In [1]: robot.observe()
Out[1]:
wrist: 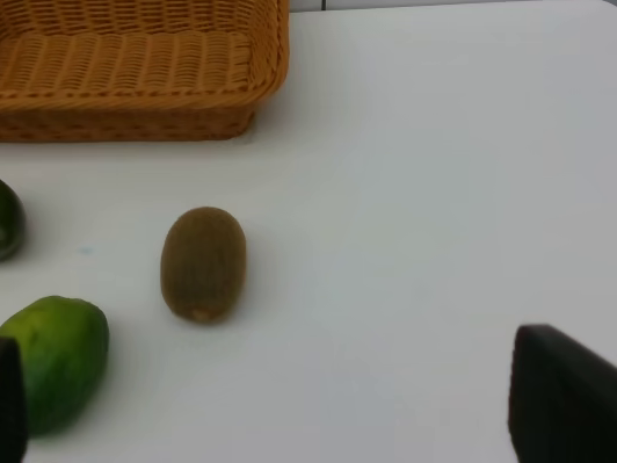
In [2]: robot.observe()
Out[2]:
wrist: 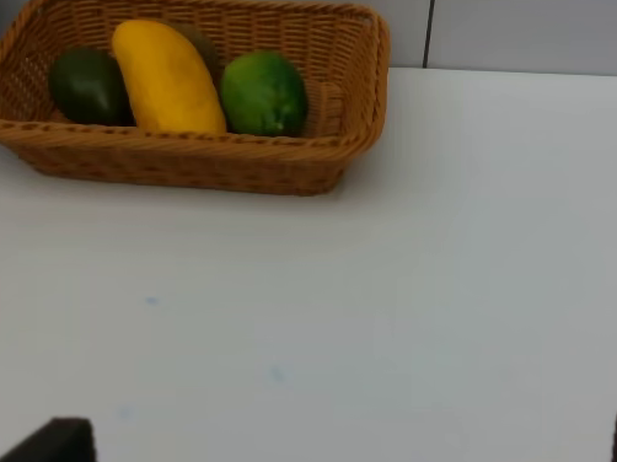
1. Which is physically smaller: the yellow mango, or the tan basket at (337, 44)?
yellow mango
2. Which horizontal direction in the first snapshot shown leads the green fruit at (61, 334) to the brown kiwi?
right
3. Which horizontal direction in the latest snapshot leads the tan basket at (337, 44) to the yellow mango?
left
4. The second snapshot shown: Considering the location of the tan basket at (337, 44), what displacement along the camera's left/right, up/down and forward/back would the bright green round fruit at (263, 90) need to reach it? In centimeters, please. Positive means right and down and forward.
[5.3, -5.8, 9.1]
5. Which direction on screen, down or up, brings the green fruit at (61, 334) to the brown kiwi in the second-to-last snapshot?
up
